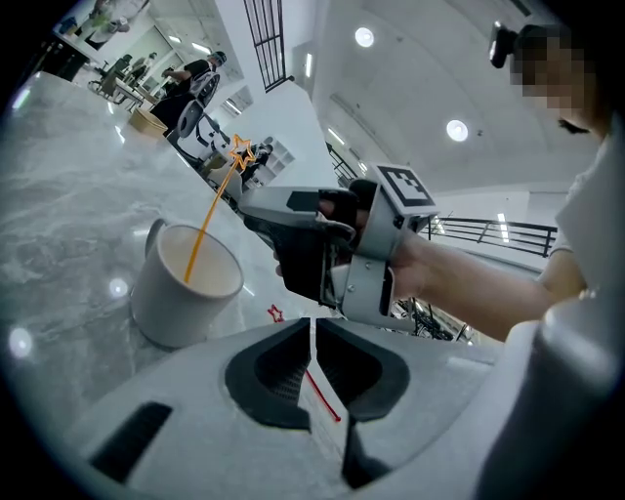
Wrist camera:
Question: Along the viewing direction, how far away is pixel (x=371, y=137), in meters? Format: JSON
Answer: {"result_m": 5.73}

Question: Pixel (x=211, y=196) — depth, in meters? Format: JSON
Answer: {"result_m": 0.47}

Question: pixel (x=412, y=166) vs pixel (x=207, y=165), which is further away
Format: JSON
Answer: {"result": "pixel (x=412, y=166)"}

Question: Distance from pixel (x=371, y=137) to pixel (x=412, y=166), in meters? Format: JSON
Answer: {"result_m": 2.34}

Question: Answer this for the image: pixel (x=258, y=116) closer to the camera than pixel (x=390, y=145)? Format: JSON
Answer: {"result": true}

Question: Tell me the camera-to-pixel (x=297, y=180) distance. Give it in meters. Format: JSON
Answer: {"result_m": 3.54}

